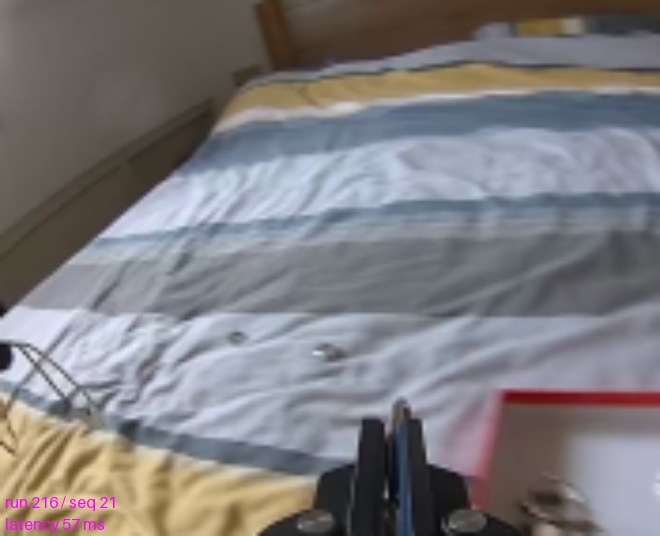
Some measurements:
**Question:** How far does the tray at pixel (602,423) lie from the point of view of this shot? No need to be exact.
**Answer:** 28 centimetres

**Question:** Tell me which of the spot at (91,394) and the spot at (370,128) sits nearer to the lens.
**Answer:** the spot at (91,394)

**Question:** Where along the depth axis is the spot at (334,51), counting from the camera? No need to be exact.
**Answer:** 180 centimetres

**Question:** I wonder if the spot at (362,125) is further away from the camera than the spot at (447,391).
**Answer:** yes

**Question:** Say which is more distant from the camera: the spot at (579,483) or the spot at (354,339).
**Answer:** the spot at (354,339)

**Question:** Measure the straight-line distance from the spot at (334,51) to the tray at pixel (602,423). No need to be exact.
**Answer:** 186 centimetres

